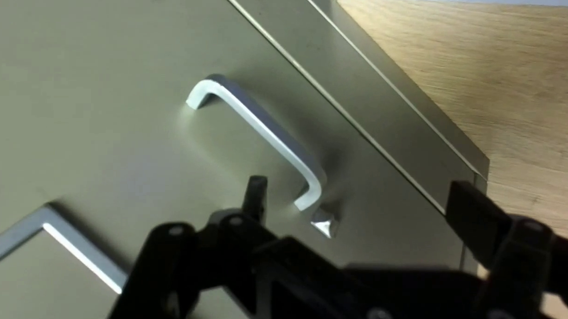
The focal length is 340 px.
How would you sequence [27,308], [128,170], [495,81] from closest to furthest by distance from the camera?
[27,308], [128,170], [495,81]

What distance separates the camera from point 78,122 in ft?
0.544

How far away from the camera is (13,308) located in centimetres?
12.2

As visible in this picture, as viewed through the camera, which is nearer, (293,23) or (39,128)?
(39,128)

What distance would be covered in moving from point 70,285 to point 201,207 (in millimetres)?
64

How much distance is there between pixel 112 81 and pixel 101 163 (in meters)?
0.050

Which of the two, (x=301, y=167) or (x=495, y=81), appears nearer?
(x=301, y=167)

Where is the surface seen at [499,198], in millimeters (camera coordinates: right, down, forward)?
(248, 45, 390)

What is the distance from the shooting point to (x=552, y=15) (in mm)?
285

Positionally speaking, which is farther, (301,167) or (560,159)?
(560,159)

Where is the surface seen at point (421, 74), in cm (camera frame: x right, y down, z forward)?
(14.6, -9.0, 36.1)

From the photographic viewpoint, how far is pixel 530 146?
0.346m

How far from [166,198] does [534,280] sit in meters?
0.149

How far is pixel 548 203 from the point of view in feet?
1.202

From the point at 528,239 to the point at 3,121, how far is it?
20.8 cm

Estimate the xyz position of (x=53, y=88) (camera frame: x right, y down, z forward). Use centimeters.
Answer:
(-11.3, -3.5, 16.7)

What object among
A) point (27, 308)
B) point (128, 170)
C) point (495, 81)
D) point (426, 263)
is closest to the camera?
point (27, 308)

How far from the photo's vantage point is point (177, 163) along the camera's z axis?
0.182 metres

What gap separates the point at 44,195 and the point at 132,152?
4.2 centimetres

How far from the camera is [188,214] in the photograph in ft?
0.566

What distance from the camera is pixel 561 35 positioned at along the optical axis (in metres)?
0.289

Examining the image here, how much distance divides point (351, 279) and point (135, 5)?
0.216 m

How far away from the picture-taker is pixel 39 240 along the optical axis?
13.5 centimetres
